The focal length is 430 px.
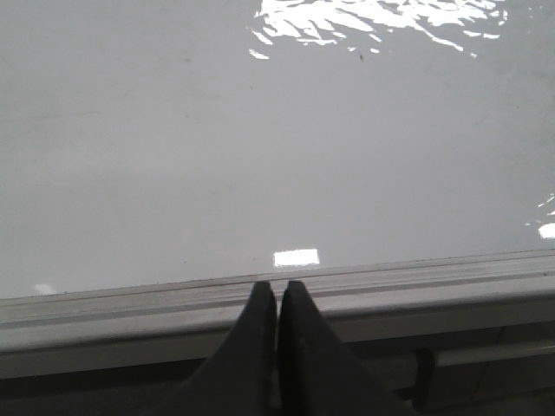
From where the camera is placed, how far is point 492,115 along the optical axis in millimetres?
252

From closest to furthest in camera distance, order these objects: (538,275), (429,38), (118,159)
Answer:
(538,275) → (118,159) → (429,38)

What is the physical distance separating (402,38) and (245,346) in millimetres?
232

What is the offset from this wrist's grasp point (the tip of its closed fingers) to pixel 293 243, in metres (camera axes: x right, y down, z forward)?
(0.008, -0.008, 0.089)

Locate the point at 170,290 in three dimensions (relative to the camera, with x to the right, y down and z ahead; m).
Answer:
(-0.047, 0.043, 0.185)

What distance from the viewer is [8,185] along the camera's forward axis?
21.1 centimetres

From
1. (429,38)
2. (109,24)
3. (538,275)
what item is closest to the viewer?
(538,275)

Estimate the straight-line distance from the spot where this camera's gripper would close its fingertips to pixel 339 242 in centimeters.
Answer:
9.7

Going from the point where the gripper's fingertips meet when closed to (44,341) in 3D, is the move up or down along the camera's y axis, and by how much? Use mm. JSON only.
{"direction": "down", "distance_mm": 25}

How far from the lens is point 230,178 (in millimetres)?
220

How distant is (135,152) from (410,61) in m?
0.167

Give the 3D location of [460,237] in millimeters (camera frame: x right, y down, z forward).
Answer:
(89, 23, 210)

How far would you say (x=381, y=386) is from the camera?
0.069m

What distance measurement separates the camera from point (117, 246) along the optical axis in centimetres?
20.1

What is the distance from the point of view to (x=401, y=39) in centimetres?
26.0

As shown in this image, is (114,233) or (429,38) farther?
(429,38)

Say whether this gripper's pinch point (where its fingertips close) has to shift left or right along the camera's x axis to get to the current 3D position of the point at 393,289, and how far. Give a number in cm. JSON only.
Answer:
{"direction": "right", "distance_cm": 5.1}

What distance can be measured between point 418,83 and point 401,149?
0.151 feet

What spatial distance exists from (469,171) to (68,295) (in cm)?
20.7

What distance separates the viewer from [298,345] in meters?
0.081

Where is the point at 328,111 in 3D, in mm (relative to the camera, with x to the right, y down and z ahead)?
(28, -45, 240)

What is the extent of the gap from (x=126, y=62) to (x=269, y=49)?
80 millimetres

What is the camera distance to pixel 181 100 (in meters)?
0.233

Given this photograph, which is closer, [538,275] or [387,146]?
[538,275]

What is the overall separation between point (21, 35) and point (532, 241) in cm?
28.9

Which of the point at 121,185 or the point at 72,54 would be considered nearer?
the point at 121,185

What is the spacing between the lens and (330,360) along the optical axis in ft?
0.251
